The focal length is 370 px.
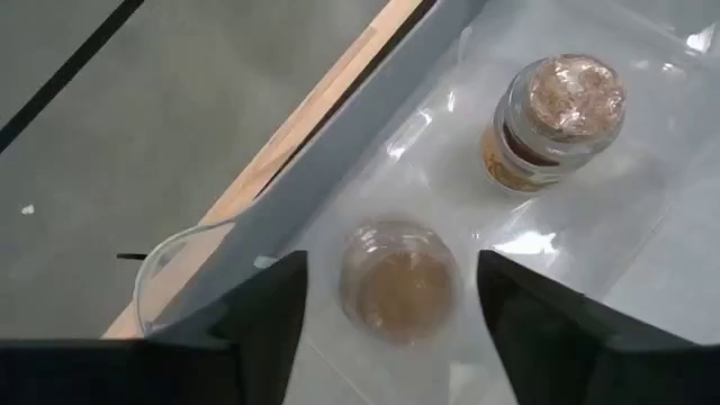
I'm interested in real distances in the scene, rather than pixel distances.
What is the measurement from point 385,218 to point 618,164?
0.362ft

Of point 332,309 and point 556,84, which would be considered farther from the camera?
point 332,309

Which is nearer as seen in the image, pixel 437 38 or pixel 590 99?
pixel 590 99

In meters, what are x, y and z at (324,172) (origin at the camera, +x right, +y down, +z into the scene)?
(-0.018, -0.016, 0.172)

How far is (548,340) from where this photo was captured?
73 millimetres

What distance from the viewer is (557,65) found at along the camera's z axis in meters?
0.11

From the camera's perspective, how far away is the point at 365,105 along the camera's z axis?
0.545 feet

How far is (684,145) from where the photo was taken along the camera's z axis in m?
0.17

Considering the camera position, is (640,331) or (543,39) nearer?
(640,331)

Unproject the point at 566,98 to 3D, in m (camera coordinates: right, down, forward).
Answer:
(0.063, -0.033, 0.112)

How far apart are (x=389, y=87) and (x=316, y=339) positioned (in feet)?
0.40

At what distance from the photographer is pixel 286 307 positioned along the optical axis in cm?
8.3

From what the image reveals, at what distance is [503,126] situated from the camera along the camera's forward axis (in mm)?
125

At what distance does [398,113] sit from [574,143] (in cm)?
8.8

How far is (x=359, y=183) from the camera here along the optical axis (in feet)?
0.59

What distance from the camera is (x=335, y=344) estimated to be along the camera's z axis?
16.6 cm

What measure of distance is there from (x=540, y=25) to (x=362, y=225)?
5.36 inches
